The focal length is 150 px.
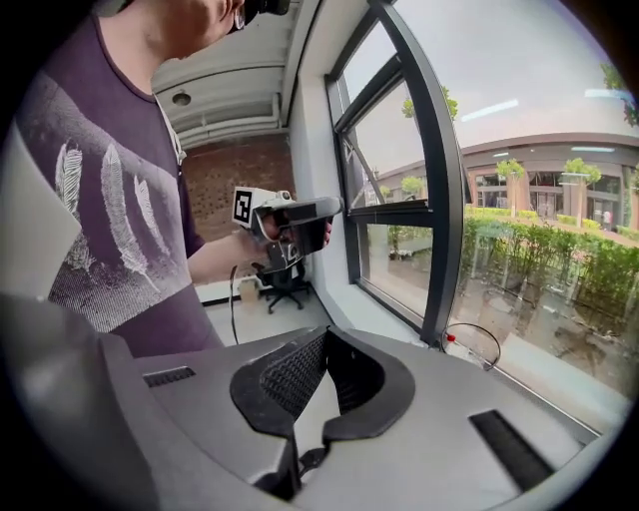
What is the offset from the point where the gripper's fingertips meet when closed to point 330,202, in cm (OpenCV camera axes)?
(1.6, -12.0, 8.0)

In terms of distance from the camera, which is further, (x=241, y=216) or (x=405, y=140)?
(x=405, y=140)

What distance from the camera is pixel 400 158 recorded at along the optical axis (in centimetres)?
67.5

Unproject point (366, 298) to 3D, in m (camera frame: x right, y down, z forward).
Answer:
(0.332, 0.343, 1.103)

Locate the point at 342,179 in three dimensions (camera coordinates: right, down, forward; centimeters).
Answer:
(15.9, -61.8, 115.9)

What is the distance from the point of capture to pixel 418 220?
0.604 metres

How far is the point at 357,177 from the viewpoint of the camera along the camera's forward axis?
1065 millimetres

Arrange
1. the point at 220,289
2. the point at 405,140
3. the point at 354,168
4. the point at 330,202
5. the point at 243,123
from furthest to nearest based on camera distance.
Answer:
the point at 220,289 → the point at 243,123 → the point at 354,168 → the point at 405,140 → the point at 330,202

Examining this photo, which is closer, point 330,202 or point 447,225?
point 330,202

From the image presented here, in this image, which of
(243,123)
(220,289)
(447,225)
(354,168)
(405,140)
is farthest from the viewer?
(220,289)

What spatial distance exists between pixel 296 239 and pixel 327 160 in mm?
1140

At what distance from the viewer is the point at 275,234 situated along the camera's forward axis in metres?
0.226

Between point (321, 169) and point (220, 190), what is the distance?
5.351ft

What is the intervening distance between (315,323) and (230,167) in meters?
2.347

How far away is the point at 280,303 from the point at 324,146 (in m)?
1.830

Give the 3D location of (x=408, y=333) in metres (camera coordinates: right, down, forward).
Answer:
(0.462, 0.433, 0.698)

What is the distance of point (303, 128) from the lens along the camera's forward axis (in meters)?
1.105

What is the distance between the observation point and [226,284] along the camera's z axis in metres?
1.987

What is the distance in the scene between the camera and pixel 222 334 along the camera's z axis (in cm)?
135.2

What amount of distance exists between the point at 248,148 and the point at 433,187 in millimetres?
2359

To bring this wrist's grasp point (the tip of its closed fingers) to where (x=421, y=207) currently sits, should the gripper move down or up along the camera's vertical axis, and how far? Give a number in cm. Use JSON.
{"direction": "up", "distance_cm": 25.5}

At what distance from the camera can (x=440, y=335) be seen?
592mm

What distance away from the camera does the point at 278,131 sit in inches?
68.97

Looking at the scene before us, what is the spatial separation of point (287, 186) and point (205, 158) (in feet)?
4.360

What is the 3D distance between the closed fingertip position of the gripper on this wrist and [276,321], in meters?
1.692

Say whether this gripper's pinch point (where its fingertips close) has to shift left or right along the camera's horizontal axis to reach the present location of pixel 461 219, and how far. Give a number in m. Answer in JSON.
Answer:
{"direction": "right", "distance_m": 0.553}

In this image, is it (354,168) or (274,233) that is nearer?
(274,233)
